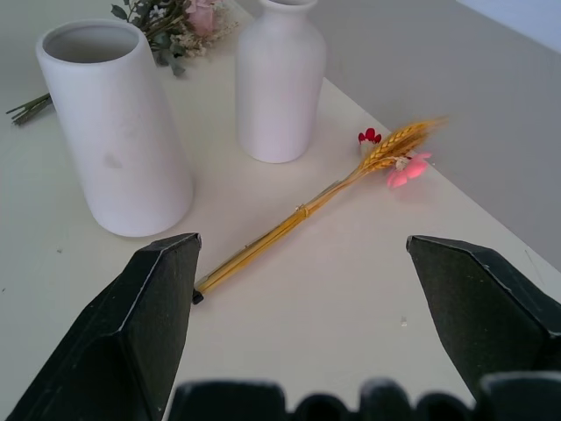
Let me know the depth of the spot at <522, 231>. I'd say 0.333 m.
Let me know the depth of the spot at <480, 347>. I'd say 0.073 m.
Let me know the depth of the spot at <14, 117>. I'd say 0.340 m.
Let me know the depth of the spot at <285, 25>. I'd say 0.252 m.
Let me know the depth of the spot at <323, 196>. I'd say 0.315 m.
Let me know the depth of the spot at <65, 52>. I'd say 0.199 m.
